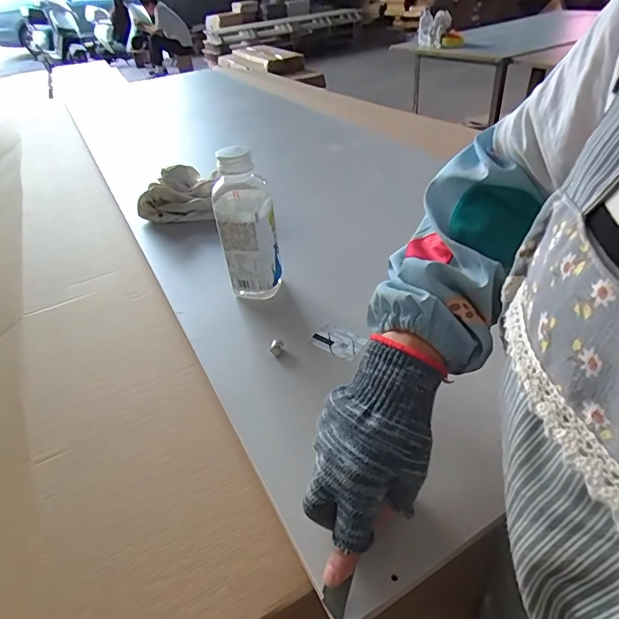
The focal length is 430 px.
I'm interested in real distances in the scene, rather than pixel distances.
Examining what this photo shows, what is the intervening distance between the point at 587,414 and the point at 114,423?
0.425m

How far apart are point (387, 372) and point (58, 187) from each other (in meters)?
0.976

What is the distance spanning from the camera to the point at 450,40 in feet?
7.437

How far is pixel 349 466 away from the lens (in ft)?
0.929

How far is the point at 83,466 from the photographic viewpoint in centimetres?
40.2

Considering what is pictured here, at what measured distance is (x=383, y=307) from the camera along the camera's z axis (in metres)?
0.339

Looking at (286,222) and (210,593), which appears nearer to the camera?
(210,593)

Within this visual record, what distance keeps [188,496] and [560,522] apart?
0.303 metres

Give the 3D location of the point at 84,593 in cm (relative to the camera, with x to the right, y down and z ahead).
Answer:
(-16.7, 21.1, 31.9)

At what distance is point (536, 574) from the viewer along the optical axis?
6.65 inches

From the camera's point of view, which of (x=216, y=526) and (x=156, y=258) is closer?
(x=216, y=526)

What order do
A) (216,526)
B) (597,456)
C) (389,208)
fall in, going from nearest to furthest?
(597,456)
(216,526)
(389,208)

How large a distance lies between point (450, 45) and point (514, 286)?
2561 mm

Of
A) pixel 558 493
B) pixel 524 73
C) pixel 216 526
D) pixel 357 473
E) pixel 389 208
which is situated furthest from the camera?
pixel 524 73

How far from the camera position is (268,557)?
330 mm

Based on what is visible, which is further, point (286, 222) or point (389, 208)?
point (389, 208)

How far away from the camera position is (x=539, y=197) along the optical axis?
299 mm

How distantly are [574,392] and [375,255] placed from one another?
0.819 meters

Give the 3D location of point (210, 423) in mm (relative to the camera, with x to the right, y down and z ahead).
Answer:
(-100, 115, 431)

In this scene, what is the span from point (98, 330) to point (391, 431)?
43.3cm

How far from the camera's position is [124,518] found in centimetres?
36.0

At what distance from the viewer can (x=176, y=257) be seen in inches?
26.33

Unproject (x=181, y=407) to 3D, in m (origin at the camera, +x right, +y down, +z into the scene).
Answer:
(-0.135, 0.104, 0.452)
